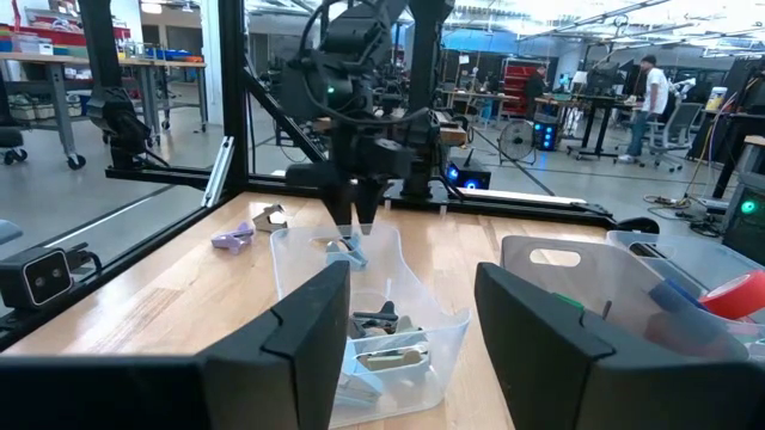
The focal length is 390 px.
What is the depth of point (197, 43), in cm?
430.6
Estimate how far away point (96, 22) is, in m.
0.701
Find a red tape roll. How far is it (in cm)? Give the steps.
Position in the image: (734, 300)
Edges: (729, 281), (746, 315)
Span in the image = sqrt((746 - 729)**2 + (315 - 281)**2) = 38 px
Physical span ~ 4.0 cm
Depth = focal length * physical span / span in the image = 390 * 4.0 / 38 = 41.1 cm
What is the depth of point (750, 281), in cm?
42.0
